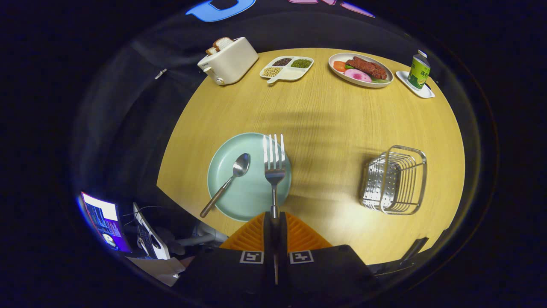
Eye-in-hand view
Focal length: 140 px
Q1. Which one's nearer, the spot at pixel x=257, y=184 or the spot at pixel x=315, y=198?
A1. the spot at pixel x=315, y=198

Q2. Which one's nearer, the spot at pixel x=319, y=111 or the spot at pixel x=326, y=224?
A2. the spot at pixel x=326, y=224

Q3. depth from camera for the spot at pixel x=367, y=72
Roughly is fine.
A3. around 247 mm

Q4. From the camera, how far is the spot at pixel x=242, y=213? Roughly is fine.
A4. around 265 mm

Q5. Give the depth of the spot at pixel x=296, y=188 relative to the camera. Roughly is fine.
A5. around 254 mm

